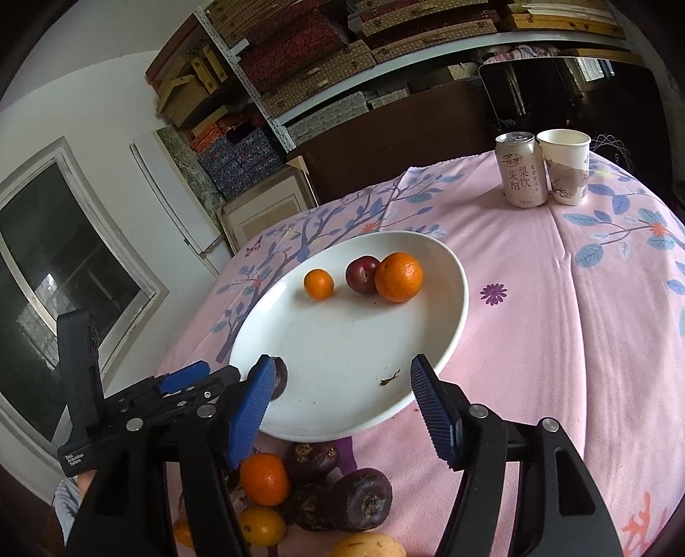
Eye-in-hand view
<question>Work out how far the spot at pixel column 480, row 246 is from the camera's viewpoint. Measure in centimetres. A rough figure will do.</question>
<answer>Close to 26 centimetres.</answer>
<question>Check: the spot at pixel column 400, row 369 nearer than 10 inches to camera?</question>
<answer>yes</answer>
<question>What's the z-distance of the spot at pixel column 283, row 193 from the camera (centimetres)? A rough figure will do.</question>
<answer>Somewhere near 118 centimetres.</answer>
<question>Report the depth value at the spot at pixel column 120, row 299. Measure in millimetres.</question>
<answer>Somewhere near 1001 millimetres.</answer>
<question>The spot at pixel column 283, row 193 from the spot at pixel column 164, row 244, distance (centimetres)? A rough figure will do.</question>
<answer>Close to 70 centimetres.</answer>
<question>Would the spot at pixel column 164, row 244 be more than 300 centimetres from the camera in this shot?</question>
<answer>no</answer>
